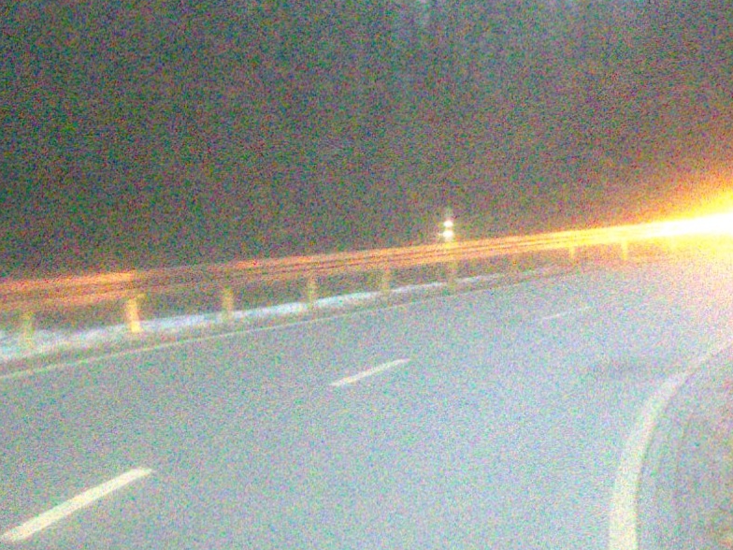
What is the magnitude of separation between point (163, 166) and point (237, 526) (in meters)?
34.9

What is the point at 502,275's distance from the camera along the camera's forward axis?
50.6 m

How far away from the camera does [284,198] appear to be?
58.6 m

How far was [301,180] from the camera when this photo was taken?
65.5m

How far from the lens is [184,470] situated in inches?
730

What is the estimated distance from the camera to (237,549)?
14703 mm

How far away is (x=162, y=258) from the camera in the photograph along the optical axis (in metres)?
50.6

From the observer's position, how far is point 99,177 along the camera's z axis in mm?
51225

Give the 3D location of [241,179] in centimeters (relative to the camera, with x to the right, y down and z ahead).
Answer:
(-230, -176, 5887)

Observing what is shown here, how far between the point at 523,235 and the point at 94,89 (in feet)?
23.4

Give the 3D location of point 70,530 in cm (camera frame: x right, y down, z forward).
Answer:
(-143, 123, 1551)

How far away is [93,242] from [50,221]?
558 cm

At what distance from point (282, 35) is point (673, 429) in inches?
1467

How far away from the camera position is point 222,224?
177 feet

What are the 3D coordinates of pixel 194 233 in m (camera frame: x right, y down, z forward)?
(-2.71, -0.65, 50.54)

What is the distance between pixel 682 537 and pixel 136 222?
34.2m

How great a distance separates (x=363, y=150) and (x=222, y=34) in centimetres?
1220

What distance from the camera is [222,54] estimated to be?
54079 mm
